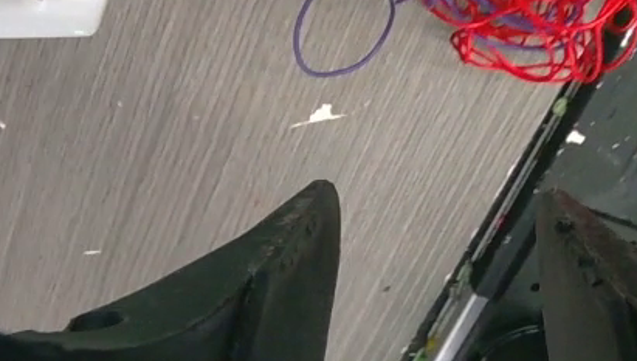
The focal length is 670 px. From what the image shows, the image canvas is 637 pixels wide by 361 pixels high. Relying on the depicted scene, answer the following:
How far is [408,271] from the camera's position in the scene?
35.5 centimetres

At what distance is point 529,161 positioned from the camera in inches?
12.82

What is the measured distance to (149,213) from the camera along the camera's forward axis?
12.77 inches

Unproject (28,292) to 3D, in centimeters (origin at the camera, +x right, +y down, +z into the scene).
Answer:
(-12.9, 5.0, 34.2)

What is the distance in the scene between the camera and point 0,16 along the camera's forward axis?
8.54 inches

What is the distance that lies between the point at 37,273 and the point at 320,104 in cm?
15.0

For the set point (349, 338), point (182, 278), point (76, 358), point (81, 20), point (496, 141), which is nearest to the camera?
point (76, 358)

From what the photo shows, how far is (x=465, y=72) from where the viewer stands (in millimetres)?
297

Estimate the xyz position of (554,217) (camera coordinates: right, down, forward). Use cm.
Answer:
(4.3, 0.7, 11.8)

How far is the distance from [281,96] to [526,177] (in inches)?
5.09

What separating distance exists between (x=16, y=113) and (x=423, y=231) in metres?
0.188

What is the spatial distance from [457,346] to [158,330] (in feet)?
1.093

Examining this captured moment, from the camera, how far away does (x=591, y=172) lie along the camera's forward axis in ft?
1.078

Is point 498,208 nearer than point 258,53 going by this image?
No

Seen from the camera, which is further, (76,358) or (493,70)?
(493,70)

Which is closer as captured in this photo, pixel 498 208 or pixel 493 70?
pixel 493 70

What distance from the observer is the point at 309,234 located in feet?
0.378

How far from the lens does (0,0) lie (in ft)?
0.717

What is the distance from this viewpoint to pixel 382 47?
0.946 ft

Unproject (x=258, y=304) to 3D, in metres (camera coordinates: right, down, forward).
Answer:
(-0.007, 0.015, 0.087)

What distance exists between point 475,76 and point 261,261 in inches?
8.65

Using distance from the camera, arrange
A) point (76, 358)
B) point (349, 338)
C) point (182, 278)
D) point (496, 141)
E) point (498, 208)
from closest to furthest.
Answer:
point (76, 358), point (182, 278), point (496, 141), point (498, 208), point (349, 338)

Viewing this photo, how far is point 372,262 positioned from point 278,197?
6.2 centimetres
